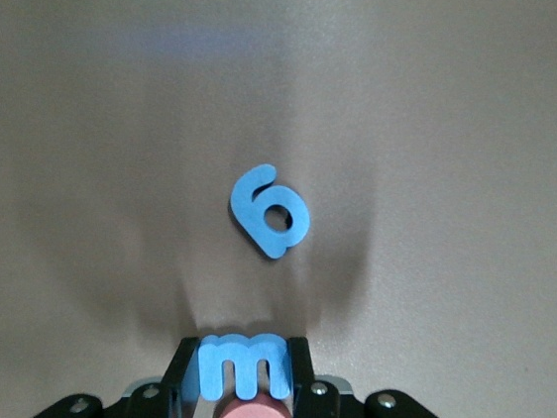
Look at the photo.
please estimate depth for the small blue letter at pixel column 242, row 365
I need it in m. ~0.151 meters.
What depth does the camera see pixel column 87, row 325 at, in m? ~0.154 meters.
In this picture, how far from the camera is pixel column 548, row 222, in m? ~0.160 meters.
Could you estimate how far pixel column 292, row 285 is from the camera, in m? ~0.157 meters.
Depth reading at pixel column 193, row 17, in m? ~0.147 meters.
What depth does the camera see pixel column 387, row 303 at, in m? ~0.159 meters.
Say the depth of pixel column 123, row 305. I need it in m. ~0.154 meters.
